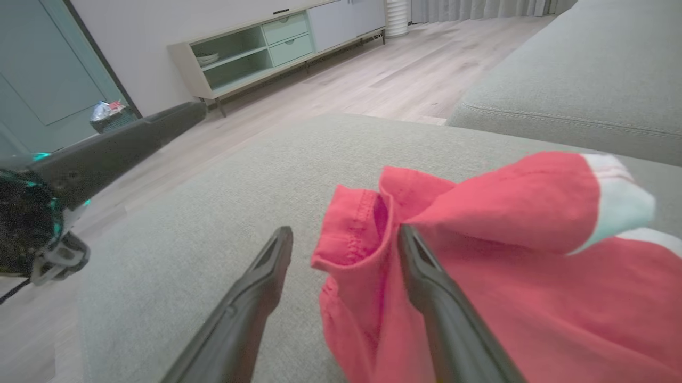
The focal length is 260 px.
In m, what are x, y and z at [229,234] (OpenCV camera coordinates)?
(-0.116, 0.022, 0.271)

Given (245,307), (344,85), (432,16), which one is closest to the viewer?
(245,307)

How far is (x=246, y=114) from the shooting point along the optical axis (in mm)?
1890

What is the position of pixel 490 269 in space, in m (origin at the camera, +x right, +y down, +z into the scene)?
(0.063, 0.024, 0.110)

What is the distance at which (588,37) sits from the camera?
1.826 ft

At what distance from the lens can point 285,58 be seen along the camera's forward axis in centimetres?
207.9

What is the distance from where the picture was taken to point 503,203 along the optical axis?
0.331ft

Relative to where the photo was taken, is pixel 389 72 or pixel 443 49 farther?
pixel 443 49

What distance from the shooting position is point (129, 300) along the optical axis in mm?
245

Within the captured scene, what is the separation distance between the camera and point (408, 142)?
339 mm

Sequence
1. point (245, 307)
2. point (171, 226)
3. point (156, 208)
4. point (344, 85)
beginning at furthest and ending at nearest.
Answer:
point (344, 85), point (156, 208), point (171, 226), point (245, 307)

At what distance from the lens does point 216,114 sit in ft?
6.693

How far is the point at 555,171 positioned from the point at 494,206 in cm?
2.9

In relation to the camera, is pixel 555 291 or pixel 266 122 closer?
pixel 555 291

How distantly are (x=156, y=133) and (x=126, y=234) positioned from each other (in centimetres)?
28.2

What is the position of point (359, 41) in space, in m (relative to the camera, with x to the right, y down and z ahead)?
(0.203, -1.957, 2.953)

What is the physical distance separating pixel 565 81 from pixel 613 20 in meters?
0.505

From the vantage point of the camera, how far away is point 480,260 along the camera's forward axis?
112 millimetres

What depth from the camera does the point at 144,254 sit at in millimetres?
292

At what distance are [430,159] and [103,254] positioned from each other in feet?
1.361

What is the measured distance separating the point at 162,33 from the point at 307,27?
105.6 centimetres

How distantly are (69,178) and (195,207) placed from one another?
0.762 feet

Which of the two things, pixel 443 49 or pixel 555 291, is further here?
pixel 443 49
